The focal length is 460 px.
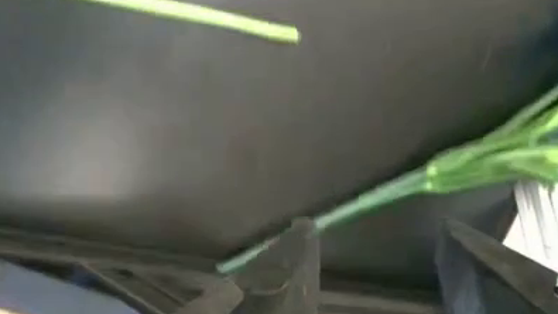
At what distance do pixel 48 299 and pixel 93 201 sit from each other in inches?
1.63

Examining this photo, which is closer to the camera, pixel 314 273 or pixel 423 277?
pixel 314 273

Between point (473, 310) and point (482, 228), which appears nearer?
point (473, 310)

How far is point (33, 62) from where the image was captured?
0.180m

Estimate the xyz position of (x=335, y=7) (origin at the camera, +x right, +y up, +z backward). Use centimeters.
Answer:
(2.6, 6.9, -20.9)

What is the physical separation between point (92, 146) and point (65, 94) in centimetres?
2.3

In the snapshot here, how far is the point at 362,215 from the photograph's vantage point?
25.7 cm

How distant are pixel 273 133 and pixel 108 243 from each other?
0.292 ft

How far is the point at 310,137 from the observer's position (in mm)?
229

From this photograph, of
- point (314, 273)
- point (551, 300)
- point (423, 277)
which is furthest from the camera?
point (423, 277)

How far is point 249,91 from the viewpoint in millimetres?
210

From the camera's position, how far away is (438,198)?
27.1cm

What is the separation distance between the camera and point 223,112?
210 millimetres

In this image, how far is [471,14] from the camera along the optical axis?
0.766 ft

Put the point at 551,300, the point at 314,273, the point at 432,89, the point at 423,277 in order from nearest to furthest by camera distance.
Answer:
the point at 551,300, the point at 314,273, the point at 432,89, the point at 423,277

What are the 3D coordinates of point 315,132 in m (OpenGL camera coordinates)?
(0.019, 0.012, -0.229)

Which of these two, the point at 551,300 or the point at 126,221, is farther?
the point at 126,221

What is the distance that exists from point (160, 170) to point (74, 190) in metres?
0.035

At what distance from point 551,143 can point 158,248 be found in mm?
224

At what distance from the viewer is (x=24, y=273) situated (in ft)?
0.629

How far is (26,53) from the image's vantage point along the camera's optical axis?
0.585 feet

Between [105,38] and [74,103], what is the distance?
2.8cm

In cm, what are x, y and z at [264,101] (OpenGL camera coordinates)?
(-0.6, 2.6, -21.4)
